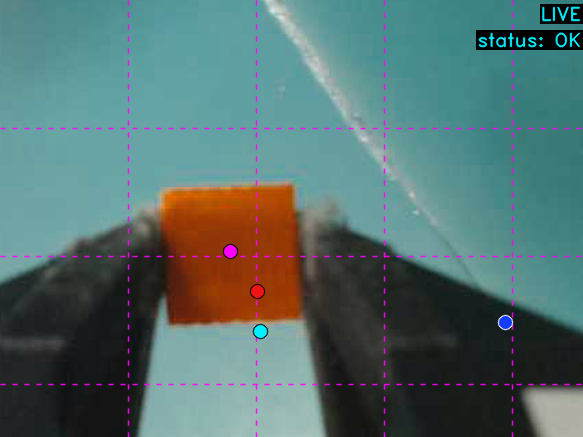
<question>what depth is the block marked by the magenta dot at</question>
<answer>Approximately 6.0 inches.</answer>
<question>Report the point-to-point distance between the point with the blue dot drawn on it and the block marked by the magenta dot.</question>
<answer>Approximately 2.5 inches.</answer>
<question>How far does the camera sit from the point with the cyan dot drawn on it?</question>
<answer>Approximately 13.0 inches.</answer>
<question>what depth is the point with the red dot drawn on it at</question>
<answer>Approximately 6.0 inches.</answer>
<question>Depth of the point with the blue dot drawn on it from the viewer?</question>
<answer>Approximately 3.9 inches.</answer>
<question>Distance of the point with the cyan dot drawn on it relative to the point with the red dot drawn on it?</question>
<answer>Approximately 7.1 inches.</answer>
